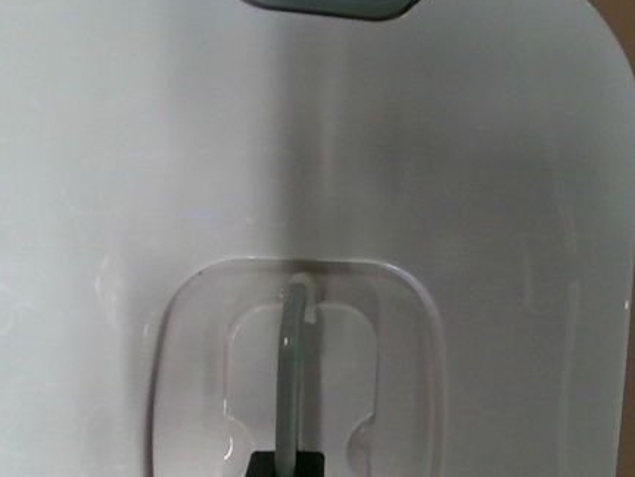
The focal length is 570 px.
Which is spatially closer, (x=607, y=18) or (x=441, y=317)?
(x=441, y=317)

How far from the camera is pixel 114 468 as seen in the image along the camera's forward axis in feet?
0.636

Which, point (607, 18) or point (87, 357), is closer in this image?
point (87, 357)

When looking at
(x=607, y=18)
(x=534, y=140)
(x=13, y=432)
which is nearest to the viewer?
(x=13, y=432)

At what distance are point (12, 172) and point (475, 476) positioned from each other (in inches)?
7.72

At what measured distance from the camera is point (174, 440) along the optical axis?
197mm

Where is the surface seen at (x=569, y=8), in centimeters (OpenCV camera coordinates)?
(8.8, -8.0, 20.2)

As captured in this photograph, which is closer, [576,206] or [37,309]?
[37,309]

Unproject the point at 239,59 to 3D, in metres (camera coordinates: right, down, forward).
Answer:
(-0.026, -0.058, 0.191)

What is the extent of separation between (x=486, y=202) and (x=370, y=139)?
49 mm

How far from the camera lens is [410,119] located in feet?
0.665

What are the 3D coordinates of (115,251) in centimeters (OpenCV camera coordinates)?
(-6.8, 0.4, 19.3)

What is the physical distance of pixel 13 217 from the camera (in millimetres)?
185

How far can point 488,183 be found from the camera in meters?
0.209

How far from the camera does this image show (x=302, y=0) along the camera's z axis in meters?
0.187

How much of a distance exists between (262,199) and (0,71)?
0.297ft

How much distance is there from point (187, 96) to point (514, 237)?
127mm

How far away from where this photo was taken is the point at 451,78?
0.664 feet

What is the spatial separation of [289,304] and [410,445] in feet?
0.244

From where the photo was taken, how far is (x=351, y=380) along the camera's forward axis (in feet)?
0.681

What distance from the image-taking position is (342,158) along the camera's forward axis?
20.0cm

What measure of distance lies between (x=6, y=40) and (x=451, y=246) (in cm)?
16.2

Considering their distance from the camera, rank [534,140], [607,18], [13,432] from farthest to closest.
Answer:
[607,18], [534,140], [13,432]
